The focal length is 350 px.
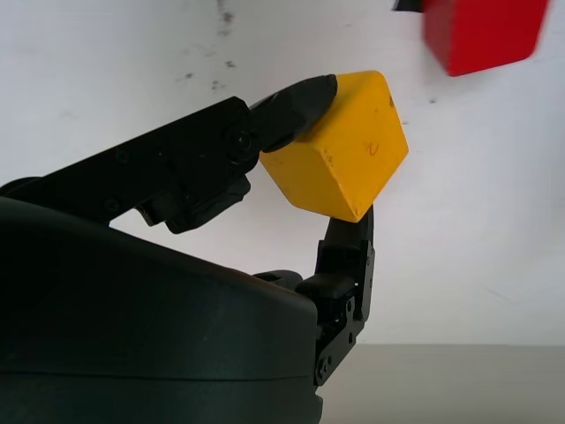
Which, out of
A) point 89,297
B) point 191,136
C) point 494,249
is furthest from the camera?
point 494,249

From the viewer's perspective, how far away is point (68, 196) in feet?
0.22

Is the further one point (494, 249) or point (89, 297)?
point (494, 249)

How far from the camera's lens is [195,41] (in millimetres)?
220

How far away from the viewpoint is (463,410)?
34.61 inches

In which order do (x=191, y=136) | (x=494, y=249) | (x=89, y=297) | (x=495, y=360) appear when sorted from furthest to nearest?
(x=495, y=360) > (x=494, y=249) > (x=191, y=136) > (x=89, y=297)

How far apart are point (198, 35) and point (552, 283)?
569 millimetres

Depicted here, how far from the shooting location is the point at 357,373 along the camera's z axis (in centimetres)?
88.1

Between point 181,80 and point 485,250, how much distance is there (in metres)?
0.39

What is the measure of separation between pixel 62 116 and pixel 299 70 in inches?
7.09

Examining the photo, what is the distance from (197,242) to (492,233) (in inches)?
13.32

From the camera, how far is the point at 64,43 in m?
0.22

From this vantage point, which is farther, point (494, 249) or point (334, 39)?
point (494, 249)

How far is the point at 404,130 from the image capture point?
0.28m

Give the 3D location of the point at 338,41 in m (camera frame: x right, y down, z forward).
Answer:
(0.032, -0.111, 0.225)

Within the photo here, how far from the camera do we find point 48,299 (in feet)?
0.15

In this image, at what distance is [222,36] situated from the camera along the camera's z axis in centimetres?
21.8

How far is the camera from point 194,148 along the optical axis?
0.268ft

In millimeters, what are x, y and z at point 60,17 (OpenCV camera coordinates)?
(-138, -117, 206)

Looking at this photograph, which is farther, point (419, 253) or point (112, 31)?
point (419, 253)

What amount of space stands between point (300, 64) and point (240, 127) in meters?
0.17

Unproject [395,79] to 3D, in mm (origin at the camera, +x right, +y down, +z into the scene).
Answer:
(76, -96, 246)

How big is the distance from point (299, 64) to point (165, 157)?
0.18 m
